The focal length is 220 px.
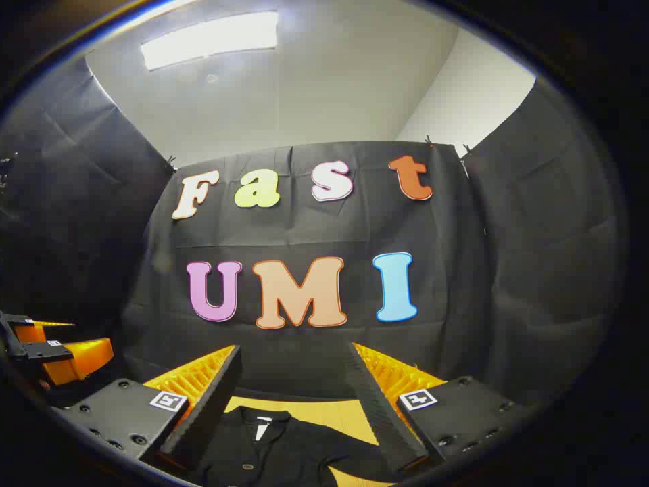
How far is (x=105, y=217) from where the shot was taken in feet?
2.169

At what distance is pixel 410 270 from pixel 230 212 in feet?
2.947

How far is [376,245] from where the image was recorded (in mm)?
930

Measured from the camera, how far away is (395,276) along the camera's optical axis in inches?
34.15

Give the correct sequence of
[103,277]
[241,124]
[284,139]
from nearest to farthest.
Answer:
1. [103,277]
2. [241,124]
3. [284,139]

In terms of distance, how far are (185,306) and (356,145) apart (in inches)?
52.70

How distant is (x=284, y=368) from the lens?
753 millimetres

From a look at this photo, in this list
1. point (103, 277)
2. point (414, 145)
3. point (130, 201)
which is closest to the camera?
point (103, 277)

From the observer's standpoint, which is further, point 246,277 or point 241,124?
point 241,124

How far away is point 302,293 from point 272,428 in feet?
1.934

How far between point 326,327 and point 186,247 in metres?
0.820

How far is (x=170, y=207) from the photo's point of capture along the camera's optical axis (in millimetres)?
1122

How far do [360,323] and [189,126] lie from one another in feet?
8.598

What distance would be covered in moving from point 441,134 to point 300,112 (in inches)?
53.06

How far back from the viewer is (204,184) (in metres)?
1.164

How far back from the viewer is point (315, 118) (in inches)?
78.54

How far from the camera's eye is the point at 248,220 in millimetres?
1026

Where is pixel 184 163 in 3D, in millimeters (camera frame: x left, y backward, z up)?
(1698, -2269, 1222)

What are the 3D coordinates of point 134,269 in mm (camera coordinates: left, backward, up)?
(1057, -914, -138)

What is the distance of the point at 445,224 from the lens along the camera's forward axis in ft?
3.090

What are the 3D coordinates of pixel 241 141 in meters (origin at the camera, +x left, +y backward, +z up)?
(0.888, -2.209, 1.373)

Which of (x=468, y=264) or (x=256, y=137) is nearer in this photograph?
(x=468, y=264)

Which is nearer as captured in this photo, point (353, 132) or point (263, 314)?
point (263, 314)
